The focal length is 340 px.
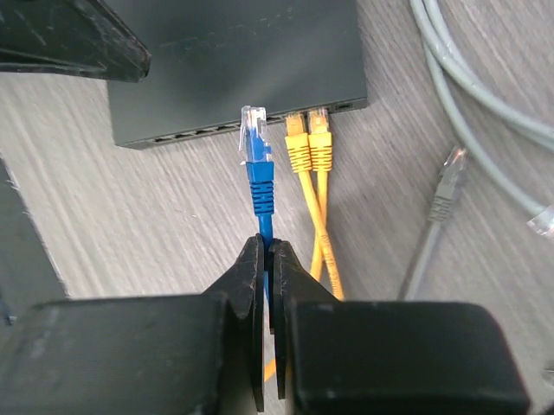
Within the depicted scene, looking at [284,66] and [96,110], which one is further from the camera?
[96,110]

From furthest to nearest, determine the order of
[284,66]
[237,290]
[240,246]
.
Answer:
[240,246] > [284,66] > [237,290]

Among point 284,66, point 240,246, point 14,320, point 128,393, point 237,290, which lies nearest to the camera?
point 128,393

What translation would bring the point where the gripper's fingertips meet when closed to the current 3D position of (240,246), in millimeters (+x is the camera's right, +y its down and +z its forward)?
(-23, 8, 76)

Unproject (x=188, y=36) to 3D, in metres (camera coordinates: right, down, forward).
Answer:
(-0.053, -0.101, 0.199)

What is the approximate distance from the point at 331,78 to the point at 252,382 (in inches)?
6.31

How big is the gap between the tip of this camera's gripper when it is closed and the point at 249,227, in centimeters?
7.6

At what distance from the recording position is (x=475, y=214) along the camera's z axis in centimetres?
19.3

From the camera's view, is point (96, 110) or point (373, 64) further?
point (96, 110)

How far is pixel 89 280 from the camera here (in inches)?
9.98

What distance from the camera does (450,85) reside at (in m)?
0.192

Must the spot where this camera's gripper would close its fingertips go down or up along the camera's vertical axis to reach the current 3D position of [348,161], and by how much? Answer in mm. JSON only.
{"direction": "up", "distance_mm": 46}

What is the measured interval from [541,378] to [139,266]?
260mm

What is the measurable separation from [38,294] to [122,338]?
0.969 feet

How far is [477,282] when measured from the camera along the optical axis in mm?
195

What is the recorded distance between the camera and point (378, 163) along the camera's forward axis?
203 mm

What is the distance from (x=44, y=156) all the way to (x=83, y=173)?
0.037 meters

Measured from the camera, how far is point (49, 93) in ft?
0.828

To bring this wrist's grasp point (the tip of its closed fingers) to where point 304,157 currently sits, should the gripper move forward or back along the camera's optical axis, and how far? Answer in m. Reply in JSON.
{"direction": "forward", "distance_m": 0.049}

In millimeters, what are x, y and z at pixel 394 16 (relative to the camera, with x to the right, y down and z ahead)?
(68, -112, 197)

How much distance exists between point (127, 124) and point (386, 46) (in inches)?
6.49

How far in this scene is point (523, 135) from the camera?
18.6cm

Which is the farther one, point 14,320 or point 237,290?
point 14,320

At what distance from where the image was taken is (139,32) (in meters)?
0.206

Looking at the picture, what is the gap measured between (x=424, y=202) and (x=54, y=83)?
27.4 cm

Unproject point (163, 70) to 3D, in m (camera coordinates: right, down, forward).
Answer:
(-0.070, -0.083, 0.204)

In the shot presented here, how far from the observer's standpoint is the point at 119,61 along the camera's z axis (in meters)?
0.113
